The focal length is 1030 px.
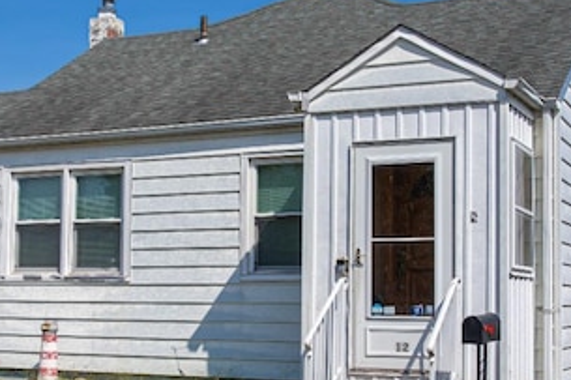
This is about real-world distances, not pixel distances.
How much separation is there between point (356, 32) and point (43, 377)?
18.8 feet

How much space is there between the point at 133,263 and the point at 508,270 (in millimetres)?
4578

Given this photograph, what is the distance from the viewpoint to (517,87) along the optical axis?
8.69 metres

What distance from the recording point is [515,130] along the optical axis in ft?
29.4

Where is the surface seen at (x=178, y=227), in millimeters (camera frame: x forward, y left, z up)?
(11253, 1174, -411)

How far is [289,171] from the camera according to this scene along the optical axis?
425 inches

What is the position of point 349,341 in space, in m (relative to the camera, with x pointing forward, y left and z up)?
(9.00, -0.56, -1.33)

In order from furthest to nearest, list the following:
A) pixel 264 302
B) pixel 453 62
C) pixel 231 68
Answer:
pixel 231 68
pixel 264 302
pixel 453 62

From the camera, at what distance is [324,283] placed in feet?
30.0

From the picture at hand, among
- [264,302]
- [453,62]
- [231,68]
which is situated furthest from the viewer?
[231,68]

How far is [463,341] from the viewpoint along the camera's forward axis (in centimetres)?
776

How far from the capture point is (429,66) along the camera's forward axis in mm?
8982

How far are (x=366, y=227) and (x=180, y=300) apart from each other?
2904 millimetres

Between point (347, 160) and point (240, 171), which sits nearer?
point (347, 160)

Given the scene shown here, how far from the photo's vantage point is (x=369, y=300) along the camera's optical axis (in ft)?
29.5

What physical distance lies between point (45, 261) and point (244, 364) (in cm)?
294

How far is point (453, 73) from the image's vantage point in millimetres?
8900

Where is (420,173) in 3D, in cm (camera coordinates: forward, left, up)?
(900, -117, 14)

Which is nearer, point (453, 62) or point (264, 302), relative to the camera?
point (453, 62)

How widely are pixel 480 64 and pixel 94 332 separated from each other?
5.44 m

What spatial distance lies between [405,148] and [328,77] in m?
0.95

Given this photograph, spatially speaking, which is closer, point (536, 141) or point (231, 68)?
point (536, 141)

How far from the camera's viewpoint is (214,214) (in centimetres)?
1105
